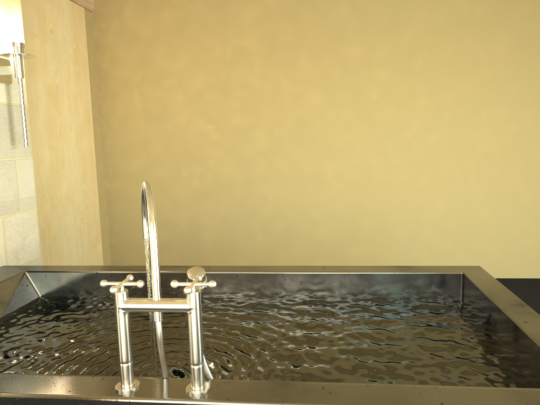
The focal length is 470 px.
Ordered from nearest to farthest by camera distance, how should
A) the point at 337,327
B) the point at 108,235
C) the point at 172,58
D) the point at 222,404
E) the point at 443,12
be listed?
the point at 222,404 → the point at 337,327 → the point at 443,12 → the point at 172,58 → the point at 108,235

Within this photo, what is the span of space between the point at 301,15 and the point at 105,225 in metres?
2.67

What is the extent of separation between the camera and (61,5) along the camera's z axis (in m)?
3.77

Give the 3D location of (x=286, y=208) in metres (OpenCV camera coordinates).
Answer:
(0.15, 0.12, 4.33)

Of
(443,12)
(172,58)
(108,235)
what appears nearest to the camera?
(443,12)

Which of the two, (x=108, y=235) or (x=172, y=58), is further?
(x=108, y=235)

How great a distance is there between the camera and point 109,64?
171 inches

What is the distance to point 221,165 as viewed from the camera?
4.35 m

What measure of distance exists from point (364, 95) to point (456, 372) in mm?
3153

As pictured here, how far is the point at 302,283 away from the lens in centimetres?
194

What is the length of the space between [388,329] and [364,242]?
8.90ft

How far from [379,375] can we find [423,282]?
0.67 m

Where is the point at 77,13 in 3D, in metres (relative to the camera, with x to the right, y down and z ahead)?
(-1.65, -1.57, 4.02)

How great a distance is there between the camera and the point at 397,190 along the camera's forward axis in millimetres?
4198

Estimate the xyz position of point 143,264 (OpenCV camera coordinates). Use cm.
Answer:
(-123, 68, 456)

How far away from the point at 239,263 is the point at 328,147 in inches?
54.1

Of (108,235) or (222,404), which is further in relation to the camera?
(108,235)

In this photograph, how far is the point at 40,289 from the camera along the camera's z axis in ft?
6.81

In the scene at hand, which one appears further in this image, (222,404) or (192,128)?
(192,128)

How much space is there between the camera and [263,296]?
77.3 inches

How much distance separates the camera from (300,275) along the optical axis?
1936 millimetres

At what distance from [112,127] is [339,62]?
219 cm

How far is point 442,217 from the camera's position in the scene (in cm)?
418
